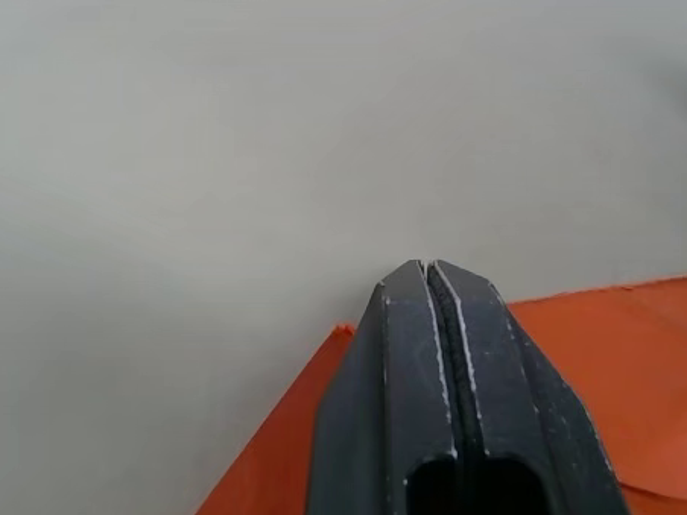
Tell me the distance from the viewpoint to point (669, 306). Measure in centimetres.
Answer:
11.7 centimetres.
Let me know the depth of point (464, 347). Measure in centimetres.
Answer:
6.6 centimetres.
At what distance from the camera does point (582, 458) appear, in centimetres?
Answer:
5.8 centimetres.
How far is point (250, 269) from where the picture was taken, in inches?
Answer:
4.6 inches.
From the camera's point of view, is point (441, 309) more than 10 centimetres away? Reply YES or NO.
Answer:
NO.
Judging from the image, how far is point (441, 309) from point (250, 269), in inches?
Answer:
2.1 inches.
